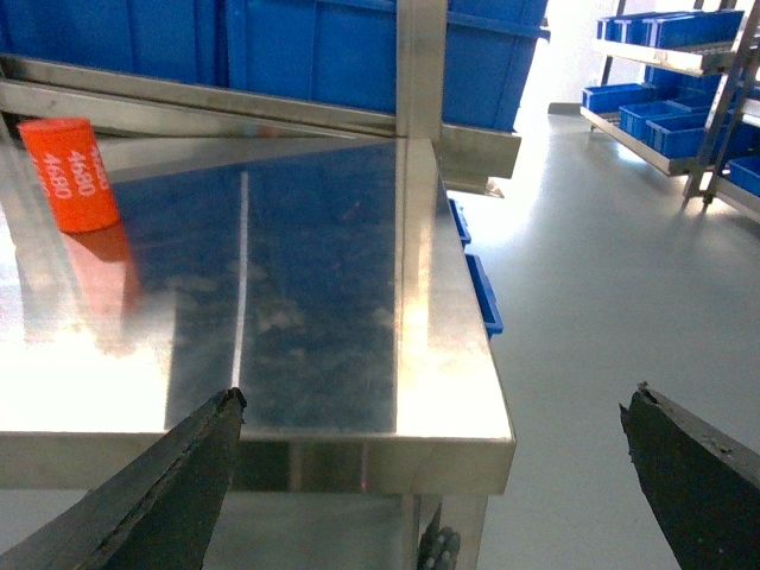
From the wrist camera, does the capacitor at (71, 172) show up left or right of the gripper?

left

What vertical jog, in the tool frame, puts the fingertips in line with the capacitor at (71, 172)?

down 0.033 m

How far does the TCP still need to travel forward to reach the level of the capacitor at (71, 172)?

0.291 m

